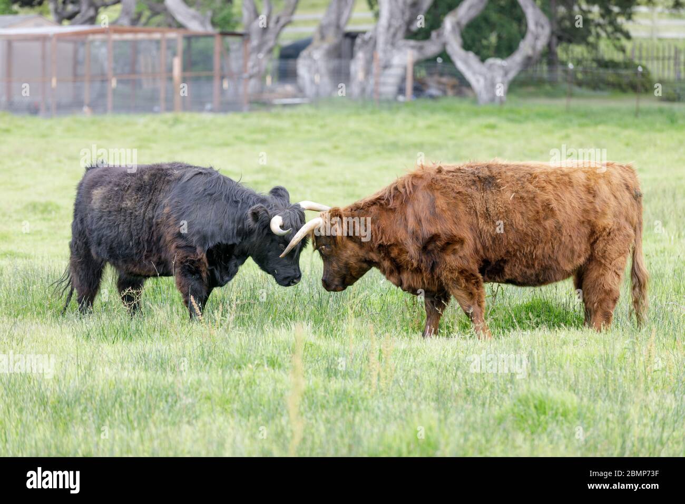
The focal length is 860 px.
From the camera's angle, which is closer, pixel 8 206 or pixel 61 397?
pixel 61 397

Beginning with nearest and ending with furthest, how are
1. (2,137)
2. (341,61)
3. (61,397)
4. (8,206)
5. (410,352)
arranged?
(61,397) < (410,352) < (8,206) < (2,137) < (341,61)

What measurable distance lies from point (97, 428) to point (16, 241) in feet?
27.3

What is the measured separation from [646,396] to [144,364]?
3138mm

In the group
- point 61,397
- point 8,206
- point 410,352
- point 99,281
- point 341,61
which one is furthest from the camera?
point 341,61

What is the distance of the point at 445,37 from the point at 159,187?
23.9 m

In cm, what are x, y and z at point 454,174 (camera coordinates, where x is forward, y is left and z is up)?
(706, -93, 64)

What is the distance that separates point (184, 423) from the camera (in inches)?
176

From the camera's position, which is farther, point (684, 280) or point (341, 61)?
point (341, 61)

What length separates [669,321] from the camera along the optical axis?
22.8ft

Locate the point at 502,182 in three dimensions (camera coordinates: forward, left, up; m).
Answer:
(6.97, -1.31, 0.56)

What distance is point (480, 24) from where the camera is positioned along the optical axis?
3691 cm

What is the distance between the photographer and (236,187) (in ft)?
26.1

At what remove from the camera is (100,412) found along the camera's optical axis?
4.75m

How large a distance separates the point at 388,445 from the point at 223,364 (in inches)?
68.9

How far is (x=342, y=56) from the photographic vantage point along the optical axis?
119 ft

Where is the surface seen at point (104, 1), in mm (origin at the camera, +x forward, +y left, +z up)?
(40031, 11143, 11710)

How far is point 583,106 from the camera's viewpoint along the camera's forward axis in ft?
90.7

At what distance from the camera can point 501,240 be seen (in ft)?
22.5

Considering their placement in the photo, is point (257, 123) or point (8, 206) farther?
point (257, 123)

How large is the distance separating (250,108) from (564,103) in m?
10.8

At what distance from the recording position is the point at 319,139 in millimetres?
22891

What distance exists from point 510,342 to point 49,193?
1160 cm
